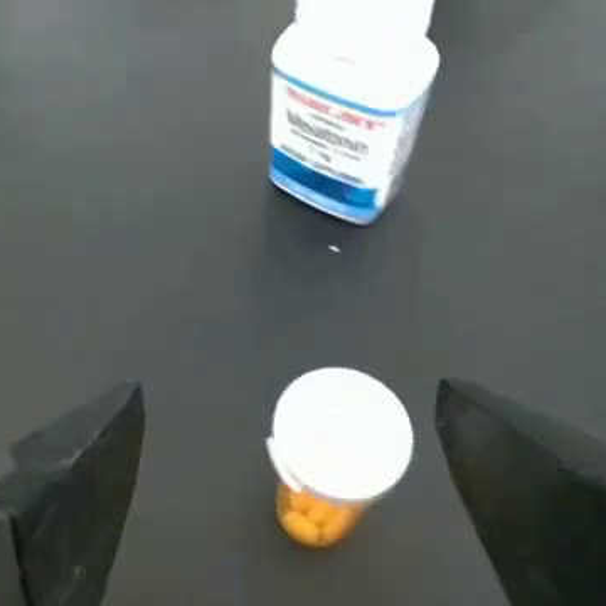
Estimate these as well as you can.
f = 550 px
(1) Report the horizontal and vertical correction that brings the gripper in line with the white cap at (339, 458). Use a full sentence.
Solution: To aim the arm at the white cap at (339, 458), jog it 0.009 meters right and 0.009 meters down.
